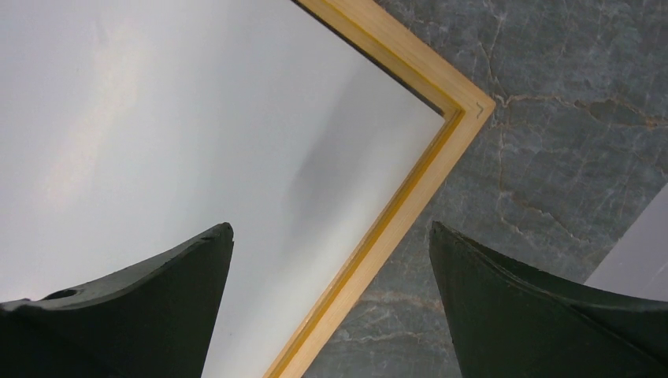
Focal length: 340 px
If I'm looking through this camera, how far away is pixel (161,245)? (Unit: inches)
8.7 inches.
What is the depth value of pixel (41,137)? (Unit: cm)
19.0 centimeters.
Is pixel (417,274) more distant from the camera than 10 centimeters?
Yep.
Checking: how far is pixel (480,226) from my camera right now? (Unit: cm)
25.7 centimeters.
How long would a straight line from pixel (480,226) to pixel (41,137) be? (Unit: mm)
290 millimeters.
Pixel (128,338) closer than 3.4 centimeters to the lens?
Nope.
